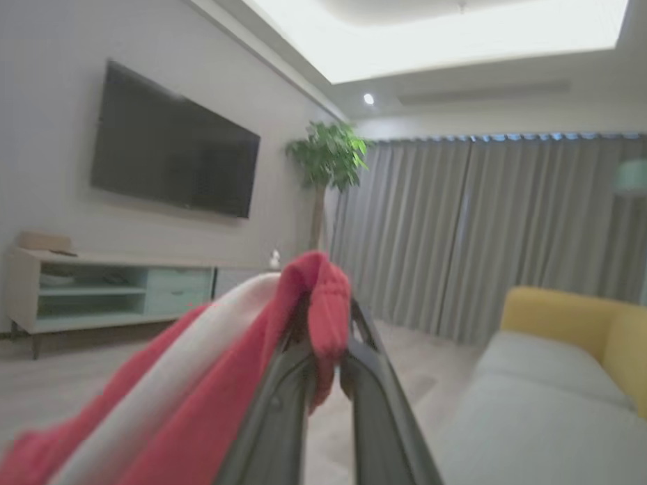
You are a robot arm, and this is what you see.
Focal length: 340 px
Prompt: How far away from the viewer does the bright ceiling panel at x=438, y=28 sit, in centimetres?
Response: 237.2 centimetres

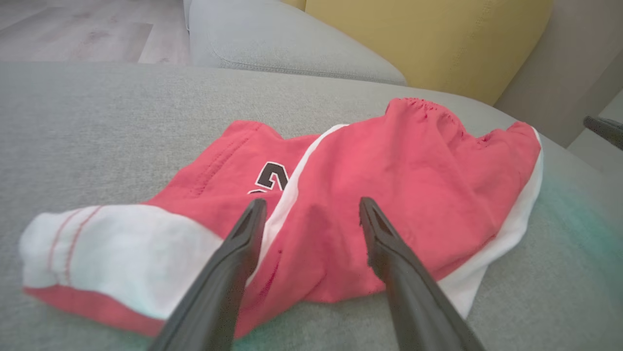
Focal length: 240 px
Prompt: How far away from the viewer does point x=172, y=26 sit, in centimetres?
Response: 176.8 centimetres

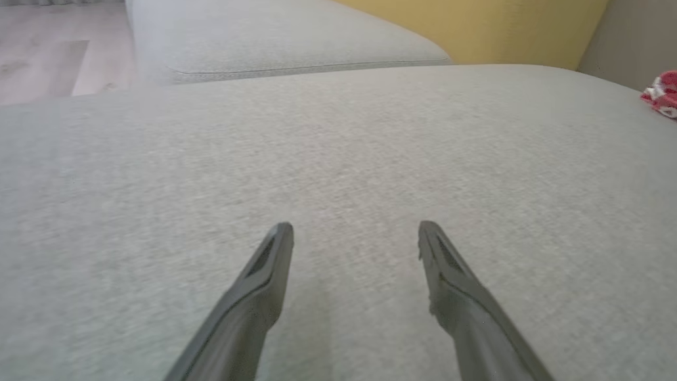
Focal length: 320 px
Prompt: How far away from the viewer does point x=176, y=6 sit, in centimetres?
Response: 68.4 centimetres

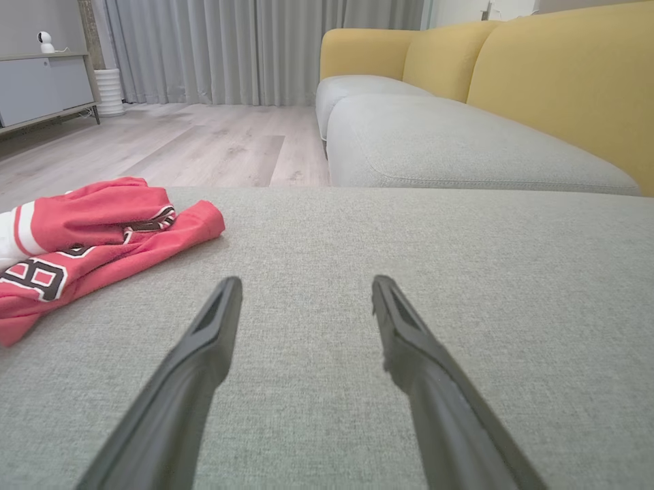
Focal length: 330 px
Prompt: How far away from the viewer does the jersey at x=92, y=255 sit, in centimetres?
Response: 22.7 centimetres

